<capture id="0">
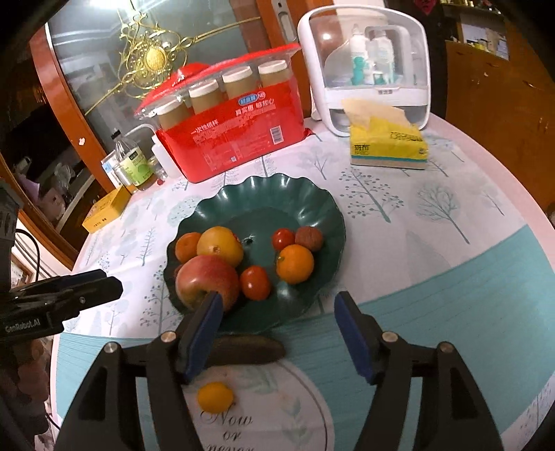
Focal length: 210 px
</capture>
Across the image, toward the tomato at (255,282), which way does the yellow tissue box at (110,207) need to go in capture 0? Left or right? right
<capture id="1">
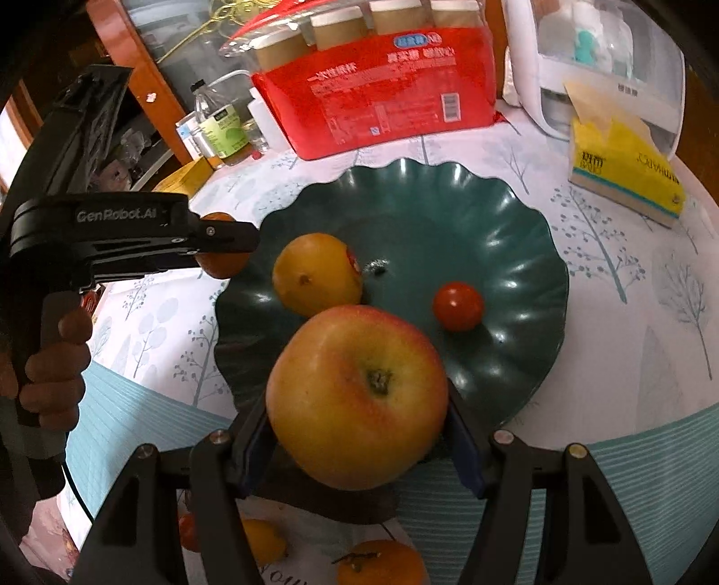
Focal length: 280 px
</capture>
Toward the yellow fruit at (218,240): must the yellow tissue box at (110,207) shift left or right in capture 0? right
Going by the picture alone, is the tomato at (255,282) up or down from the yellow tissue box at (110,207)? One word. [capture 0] down
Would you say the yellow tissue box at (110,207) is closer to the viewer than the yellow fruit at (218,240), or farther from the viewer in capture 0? farther
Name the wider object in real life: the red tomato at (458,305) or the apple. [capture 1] the apple
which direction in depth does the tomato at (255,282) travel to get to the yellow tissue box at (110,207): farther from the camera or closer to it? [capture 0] farther
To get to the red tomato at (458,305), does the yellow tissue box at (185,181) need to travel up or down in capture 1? down
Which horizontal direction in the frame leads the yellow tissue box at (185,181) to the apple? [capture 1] right
